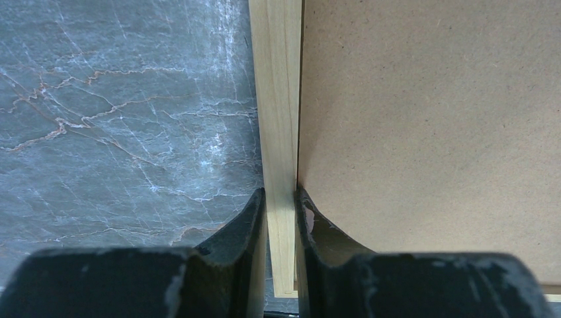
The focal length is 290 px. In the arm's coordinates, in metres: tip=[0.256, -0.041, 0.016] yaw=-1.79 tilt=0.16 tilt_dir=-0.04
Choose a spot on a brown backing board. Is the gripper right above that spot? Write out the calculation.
Brown backing board: at (429, 160)
Where the gripper would land: (281, 195)
Offset right in the image ≈ 0.071 m
Offset up in the image ≈ 0.023 m
Image right, in the arm's axes = (cos(yaw), sin(yaw)) = (cos(-1.79), sin(-1.79)) = (-0.217, -0.976)
Image up, in the arm's axes = (-sin(yaw), cos(yaw)) = (0.976, -0.217)
Move = offset right * image right + offset up * image up = 0.071 * (-0.217, -0.976) + 0.023 * (0.976, -0.217) = (0.007, -0.074) m
New position = tip + move = (0.256, -0.041) + (0.007, -0.074) = (0.263, -0.115) m
Length of the move = sqrt(0.007^2 + (-0.074)^2) = 0.074 m
Lined up (within 0.02 m)? 0.074 >= 0.02, so no
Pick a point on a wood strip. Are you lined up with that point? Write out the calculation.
Wood strip: at (275, 16)
Where the gripper would land: (281, 195)
Offset right in the image ≈ 0.000 m
Offset up in the image ≈ 0.087 m
Image right, in the arm's axes = (cos(yaw), sin(yaw)) = (cos(-1.79), sin(-1.79)) = (-0.217, -0.976)
Image up, in the arm's axes = (-sin(yaw), cos(yaw)) = (0.976, -0.217)
Move = offset right * image right + offset up * image up = 0.000 * (-0.217, -0.976) + 0.087 * (0.976, -0.217) = (0.085, -0.019) m
New position = tip + move = (0.256, -0.041) + (0.085, -0.019) = (0.341, -0.060) m
Length of the move = sqrt(0.085^2 + (-0.019)^2) = 0.087 m
Lined up (within 0.02 m)? 0.087 >= 0.02, so no
